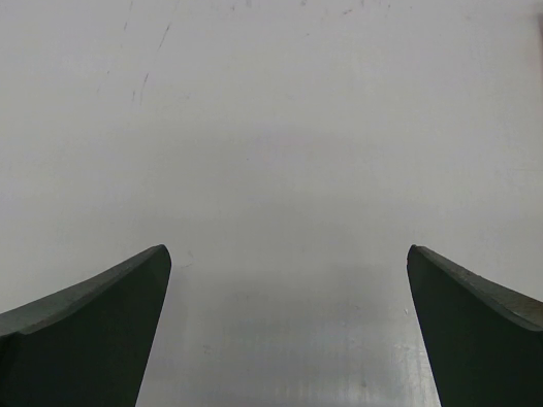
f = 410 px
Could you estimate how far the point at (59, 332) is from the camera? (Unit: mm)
Roughly 83 mm.
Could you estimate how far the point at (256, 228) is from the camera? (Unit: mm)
Roughly 204 mm.
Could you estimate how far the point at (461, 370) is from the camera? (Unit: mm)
Roughly 101 mm.
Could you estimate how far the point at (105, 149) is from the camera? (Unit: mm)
Roughly 231 mm.
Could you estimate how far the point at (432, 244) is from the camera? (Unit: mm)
Roughly 192 mm.
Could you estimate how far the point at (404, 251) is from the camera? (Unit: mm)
Roughly 192 mm.
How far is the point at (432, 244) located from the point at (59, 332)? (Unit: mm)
Around 162 mm.
